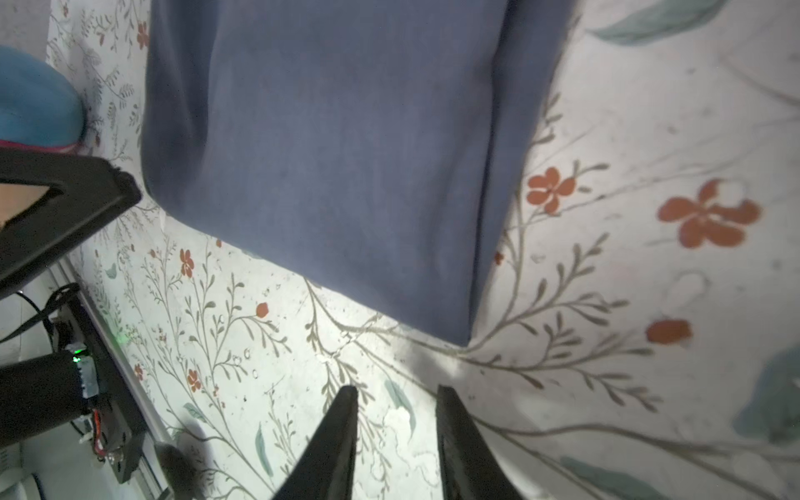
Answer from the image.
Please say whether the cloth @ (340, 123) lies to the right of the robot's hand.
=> No.
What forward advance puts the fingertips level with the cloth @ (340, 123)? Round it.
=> 5 centimeters.
